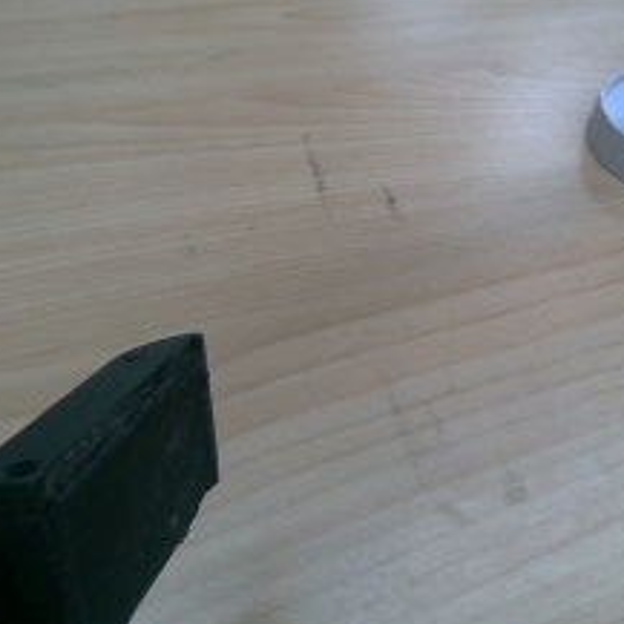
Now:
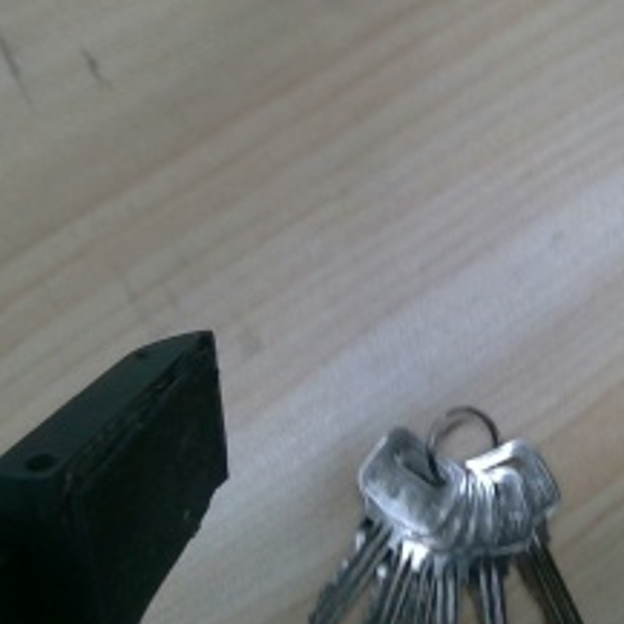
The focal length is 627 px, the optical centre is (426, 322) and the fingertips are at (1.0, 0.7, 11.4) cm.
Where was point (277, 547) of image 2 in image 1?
out of view
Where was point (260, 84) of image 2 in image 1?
[541, 255]
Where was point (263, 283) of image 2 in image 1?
[532, 431]
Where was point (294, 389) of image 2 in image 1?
[560, 553]
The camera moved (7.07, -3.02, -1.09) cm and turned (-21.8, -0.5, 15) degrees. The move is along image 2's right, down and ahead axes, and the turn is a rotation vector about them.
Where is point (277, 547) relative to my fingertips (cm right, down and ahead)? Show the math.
Match in image 1: out of view, so can't triangulate
Depth by eye ~ 15.1 cm
Right of the camera = (x - centre x) * depth / focal length = (277 - 426) * 15.1 / 627 = -3.6 cm
Down from the camera = (y - centre y) * depth / focal length = (547 - 322) * 15.1 / 627 = 5.4 cm
From the fingertips = (right, down, depth) - fingertips = (-3.6, 5.4, 15.1) - (1.0, 0.7, 11.4) = (-4.6, 4.7, 3.7) cm
Between the fingers? no
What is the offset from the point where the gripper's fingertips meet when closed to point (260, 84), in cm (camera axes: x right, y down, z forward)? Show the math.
Match in image 1: (541, 255)
Lens distortion: small
Without the rotation = (541, 255) rotated by (21.8, 0.5, -15) degrees = (504, -42)
Shift in x = 504 - 260 = 244 px
Pixels from centre = 504 - 426 = 78 px
Depth = (focal length * move right - pixels from centre * move ahead) / shift = (627 * 7.07 - 78 * (-1.09)) / 244 = (4432.89 - (-85.02)) / 244 = 4517.91 / 244 = 18.5 cm
Right of the camera = (x - centre x) * depth / focal length = (260 - 426) * 18.5 / 627 = -4.9 cm
Down from the camera = (y - centre y) * depth / focal length = (84 - 322) * 18.5 / 627 = -7.0 cm
From the fingertips = (right, down, depth) - fingertips = (-4.9, -7.0, 18.5) - (1.0, 0.7, 11.4) = (-5.9, -7.7, 7.1) cm
Between the fingers? no
